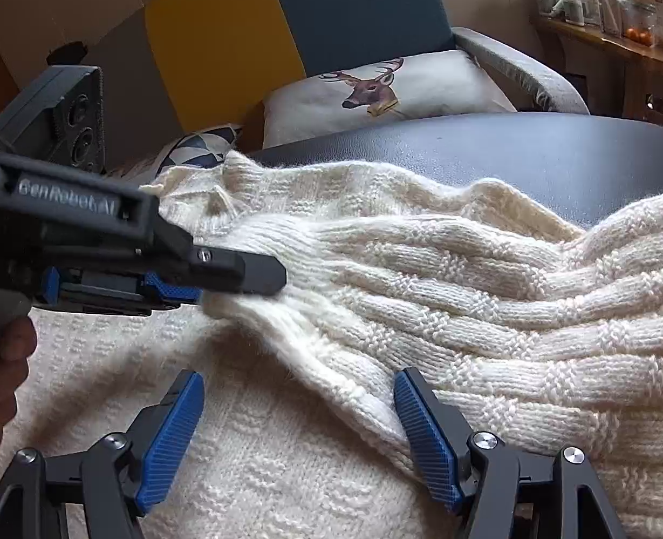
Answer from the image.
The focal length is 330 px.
| the dark padded table near <541, 149> depth | 194 mm |
| the cream knitted sweater near <271, 500> depth from viewpoint | 109 mm |
| depth difference (the point at <259, 17> farther than the point at <197, 258>) | 526 mm |
